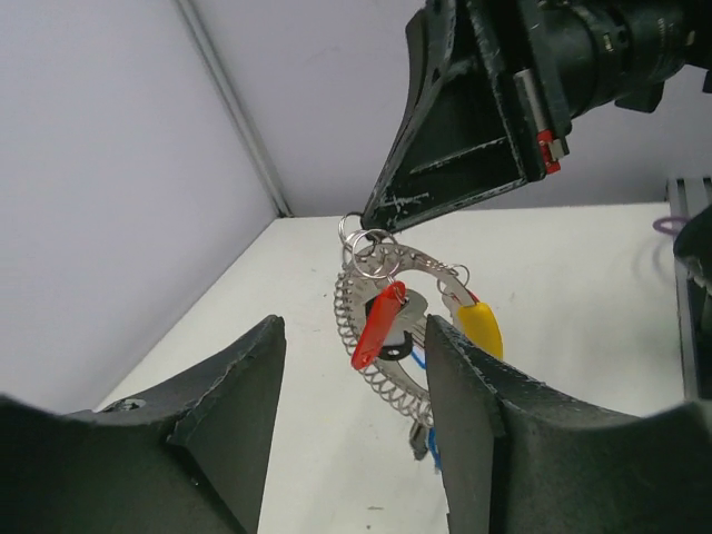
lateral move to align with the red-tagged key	Right by 1.3 cm.
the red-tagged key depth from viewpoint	20.4 cm.
